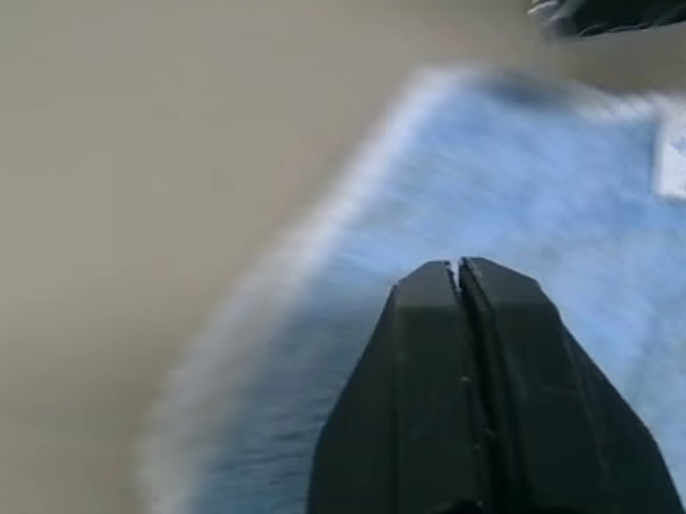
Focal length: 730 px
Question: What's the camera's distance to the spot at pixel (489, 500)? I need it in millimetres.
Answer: 63 mm.

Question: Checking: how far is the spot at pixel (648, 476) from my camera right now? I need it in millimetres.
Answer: About 62 mm.

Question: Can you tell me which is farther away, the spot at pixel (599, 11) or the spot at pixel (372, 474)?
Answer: The spot at pixel (599, 11) is deeper.

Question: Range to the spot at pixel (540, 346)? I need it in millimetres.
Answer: Looks like 72 mm.

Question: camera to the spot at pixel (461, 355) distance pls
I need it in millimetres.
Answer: Around 73 mm.

